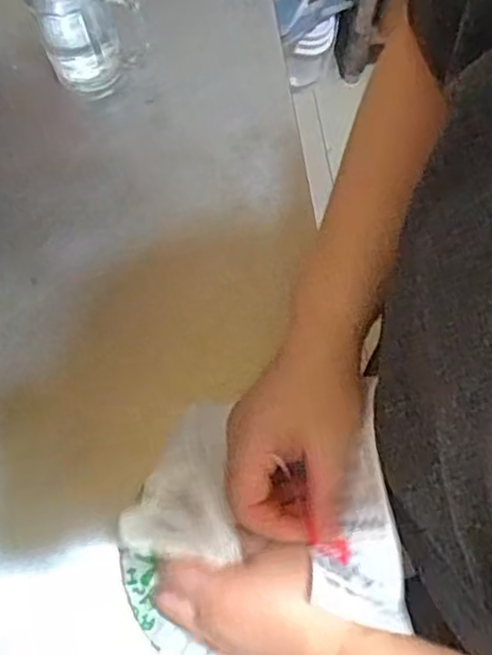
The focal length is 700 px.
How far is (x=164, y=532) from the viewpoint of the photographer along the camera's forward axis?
37.6 cm

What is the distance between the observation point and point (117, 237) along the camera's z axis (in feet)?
1.999

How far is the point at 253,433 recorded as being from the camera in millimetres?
395

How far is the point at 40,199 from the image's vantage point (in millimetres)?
622

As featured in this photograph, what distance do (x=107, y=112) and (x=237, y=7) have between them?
182 mm

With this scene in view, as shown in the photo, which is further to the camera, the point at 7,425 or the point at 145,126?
the point at 145,126

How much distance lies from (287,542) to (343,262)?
0.169 m

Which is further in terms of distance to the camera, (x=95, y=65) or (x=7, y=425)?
(x=95, y=65)

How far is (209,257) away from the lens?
59.3 cm

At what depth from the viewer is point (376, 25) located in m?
1.620

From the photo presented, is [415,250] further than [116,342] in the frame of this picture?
No

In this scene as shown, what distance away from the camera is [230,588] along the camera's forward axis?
38.3 cm

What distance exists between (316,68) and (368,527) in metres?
1.544

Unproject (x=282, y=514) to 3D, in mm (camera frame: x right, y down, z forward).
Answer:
(20, 104, 394)

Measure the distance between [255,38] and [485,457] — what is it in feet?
1.777

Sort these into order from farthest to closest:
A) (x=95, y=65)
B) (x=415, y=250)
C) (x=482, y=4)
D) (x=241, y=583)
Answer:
(x=95, y=65) → (x=241, y=583) → (x=415, y=250) → (x=482, y=4)

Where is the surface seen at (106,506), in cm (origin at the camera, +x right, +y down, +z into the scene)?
(-10.9, 14.0, 55.3)

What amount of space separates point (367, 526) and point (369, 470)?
1.25 inches

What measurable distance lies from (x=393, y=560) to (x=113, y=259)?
13.40 inches

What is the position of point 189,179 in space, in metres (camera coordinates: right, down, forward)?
(-0.051, -0.134, 0.633)

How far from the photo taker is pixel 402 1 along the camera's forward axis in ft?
5.057

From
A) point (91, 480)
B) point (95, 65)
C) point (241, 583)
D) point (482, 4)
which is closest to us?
point (482, 4)

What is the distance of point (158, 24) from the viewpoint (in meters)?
0.679
